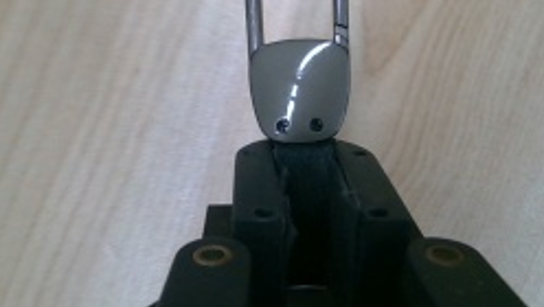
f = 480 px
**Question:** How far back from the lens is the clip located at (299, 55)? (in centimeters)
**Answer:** 9.8 centimeters

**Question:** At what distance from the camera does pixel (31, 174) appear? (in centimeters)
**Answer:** 14.0 centimeters

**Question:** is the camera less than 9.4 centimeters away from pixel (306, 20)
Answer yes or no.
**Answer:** No

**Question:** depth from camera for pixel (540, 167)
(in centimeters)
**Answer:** 13.6 centimeters

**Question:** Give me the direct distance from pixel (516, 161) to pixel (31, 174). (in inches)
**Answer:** 5.6 inches

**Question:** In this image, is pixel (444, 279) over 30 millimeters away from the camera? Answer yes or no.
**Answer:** Yes

